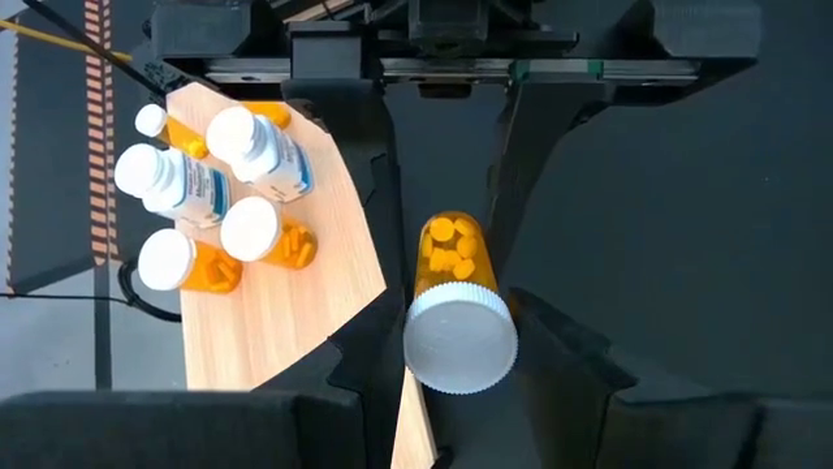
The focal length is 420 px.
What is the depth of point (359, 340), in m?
0.07
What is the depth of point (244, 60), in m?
0.14
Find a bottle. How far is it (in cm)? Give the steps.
Pixel: (180, 188)
Edges: (157, 213), (186, 158)
Size in the image = sqrt((186 - 157)^2 + (213 - 158)^2) = 62 px
Real size: about 4.9 cm
Depth = focal length * real size / size in the image = 420 * 4.9 / 62 = 33.2 cm
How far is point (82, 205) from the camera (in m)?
1.65
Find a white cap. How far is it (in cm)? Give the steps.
Pixel: (461, 334)
Edges: (460, 283), (460, 394)
Size in the image = 394 - 283 = 111 px
Real size: about 2.5 cm
Depth = focal length * real size / size in the image = 420 * 2.5 / 111 = 9.5 cm
